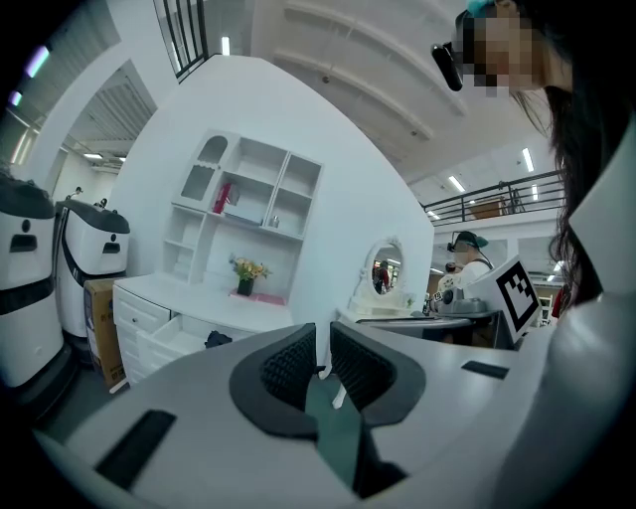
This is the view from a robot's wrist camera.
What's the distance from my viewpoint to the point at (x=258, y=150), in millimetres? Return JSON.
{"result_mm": 1052}
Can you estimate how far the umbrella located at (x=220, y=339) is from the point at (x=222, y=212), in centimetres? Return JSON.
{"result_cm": 82.7}
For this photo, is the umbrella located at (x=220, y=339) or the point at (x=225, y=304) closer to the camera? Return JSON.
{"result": "umbrella located at (x=220, y=339)"}
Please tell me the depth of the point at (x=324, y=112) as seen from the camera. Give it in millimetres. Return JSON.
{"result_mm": 1374}
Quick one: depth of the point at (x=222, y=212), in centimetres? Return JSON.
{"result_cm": 93.5}
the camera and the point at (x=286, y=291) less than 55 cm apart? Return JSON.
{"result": false}
